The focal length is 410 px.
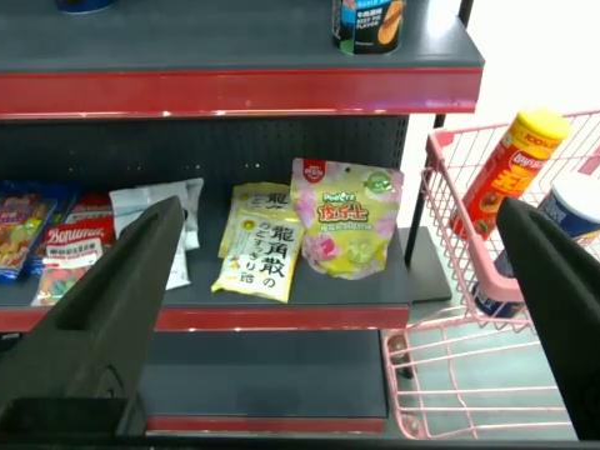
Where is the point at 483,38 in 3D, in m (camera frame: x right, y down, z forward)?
(1.153, -1.177, 2.585)

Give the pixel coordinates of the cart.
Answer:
(445, 225)

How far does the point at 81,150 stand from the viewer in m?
0.825

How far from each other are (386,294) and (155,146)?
0.522 meters

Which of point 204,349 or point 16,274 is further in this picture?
point 204,349

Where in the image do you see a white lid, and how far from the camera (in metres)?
[588,196], 0.412 metres

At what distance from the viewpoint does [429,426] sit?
1.005 m

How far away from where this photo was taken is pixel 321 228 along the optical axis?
664 mm

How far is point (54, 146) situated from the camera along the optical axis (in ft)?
2.687

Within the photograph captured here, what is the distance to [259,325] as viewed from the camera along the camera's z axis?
706mm

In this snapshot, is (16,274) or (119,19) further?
(16,274)

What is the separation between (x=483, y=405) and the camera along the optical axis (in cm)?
103.9

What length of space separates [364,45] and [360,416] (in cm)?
83.8

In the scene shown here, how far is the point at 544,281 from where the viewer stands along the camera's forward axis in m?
0.100

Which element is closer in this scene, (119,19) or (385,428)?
(119,19)

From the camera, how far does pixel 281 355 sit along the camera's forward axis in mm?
1042

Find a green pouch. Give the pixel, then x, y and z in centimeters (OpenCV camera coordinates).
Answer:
(345, 216), at (7.1, -1.1, 64.5)

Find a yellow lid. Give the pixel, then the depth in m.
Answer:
[544,124], 0.501 m

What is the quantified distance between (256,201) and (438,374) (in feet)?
2.262

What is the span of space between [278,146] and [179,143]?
19.2 cm

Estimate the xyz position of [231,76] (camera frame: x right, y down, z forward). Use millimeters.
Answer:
(-62, -133, 374)
